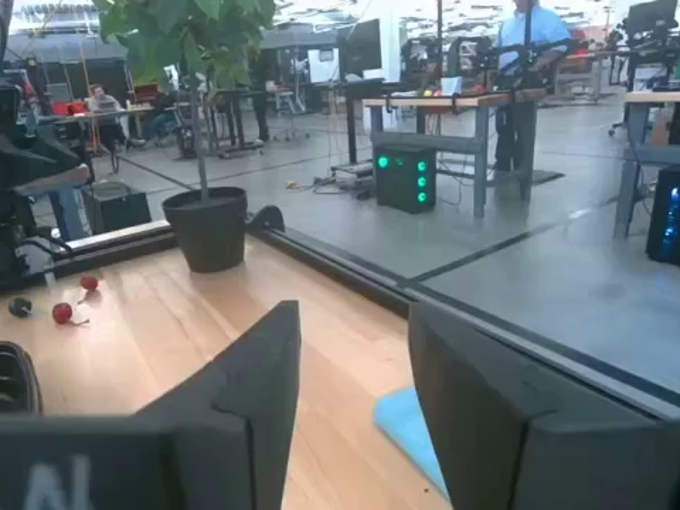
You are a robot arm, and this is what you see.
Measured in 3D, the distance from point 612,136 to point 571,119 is 2.2 ft.
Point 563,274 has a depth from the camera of 8.0 ft.
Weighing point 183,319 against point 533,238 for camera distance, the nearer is point 183,319.
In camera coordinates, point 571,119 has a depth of 17.8 ft.
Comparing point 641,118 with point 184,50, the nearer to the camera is point 184,50.
